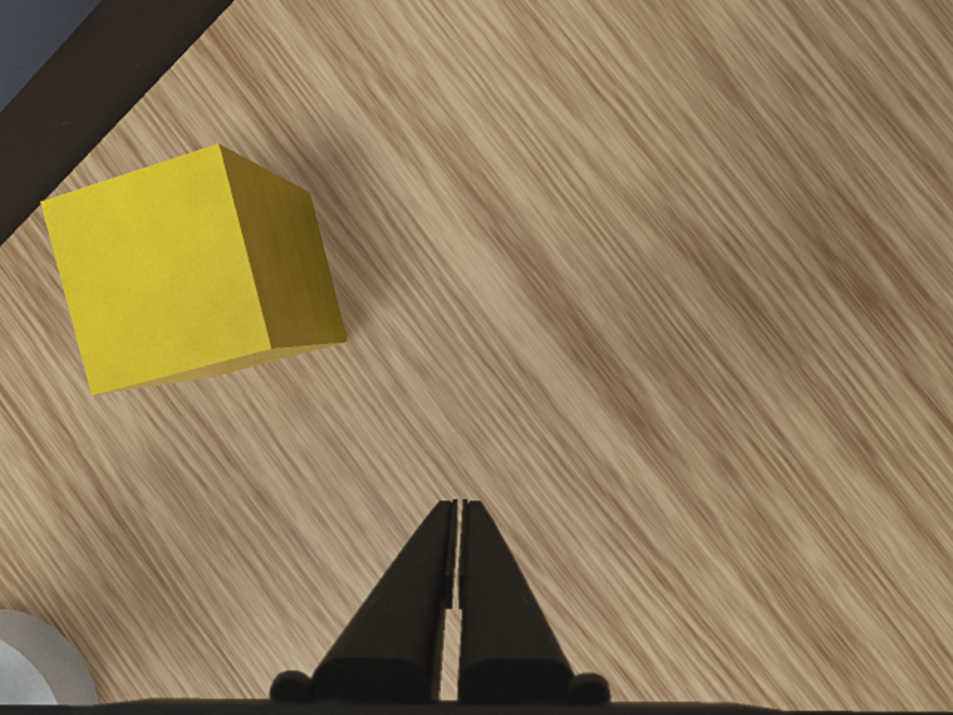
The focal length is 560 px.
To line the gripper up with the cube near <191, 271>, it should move 0.080 m left and 0.044 m up.
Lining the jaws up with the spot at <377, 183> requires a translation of 0.036 m left and 0.069 m up.
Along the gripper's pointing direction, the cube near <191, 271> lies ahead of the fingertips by 0.055 m.
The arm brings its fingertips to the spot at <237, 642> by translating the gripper 0.097 m left, 0.114 m down and 0.081 m forward.
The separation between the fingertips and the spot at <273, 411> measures 0.131 m.
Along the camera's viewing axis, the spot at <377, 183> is 0.215 m out.
